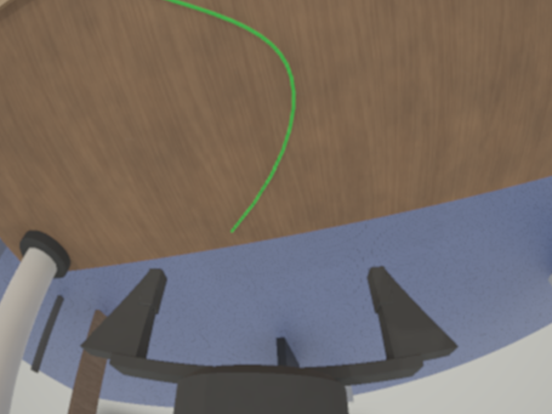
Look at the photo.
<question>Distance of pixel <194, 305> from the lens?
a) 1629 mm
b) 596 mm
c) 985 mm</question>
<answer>a) 1629 mm</answer>
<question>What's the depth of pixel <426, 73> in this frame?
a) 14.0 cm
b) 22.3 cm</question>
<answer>b) 22.3 cm</answer>
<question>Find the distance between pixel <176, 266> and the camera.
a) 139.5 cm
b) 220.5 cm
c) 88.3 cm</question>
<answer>a) 139.5 cm</answer>
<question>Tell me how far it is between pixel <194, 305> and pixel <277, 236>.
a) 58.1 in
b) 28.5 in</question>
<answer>a) 58.1 in</answer>
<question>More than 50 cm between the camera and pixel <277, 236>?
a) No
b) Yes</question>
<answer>a) No</answer>
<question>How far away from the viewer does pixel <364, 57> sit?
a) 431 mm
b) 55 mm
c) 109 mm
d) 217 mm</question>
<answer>d) 217 mm</answer>
